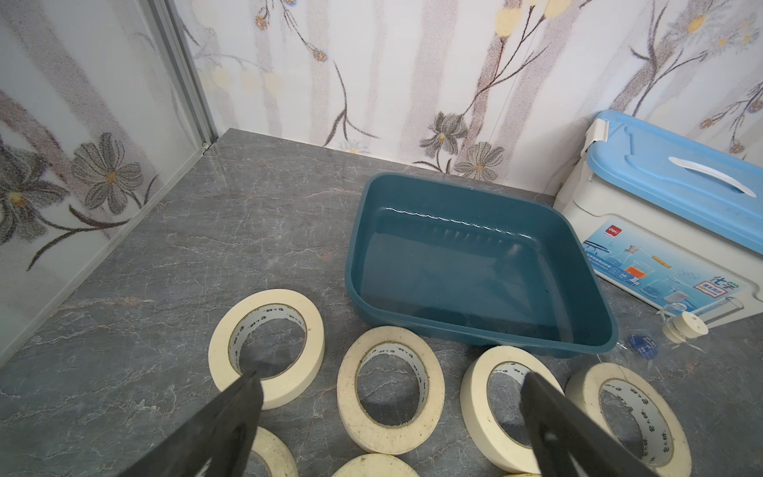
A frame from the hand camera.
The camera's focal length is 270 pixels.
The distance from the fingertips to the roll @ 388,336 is 22.7 centimetres.
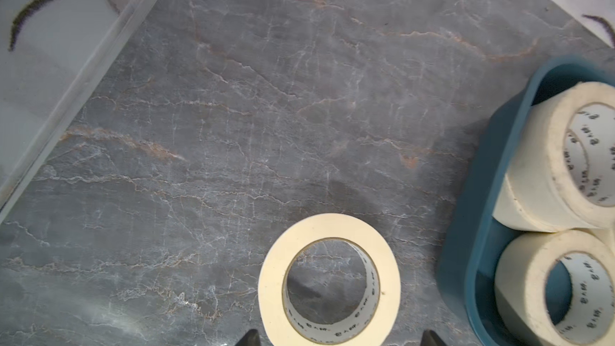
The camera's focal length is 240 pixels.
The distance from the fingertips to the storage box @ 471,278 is 12.4 centimetres.
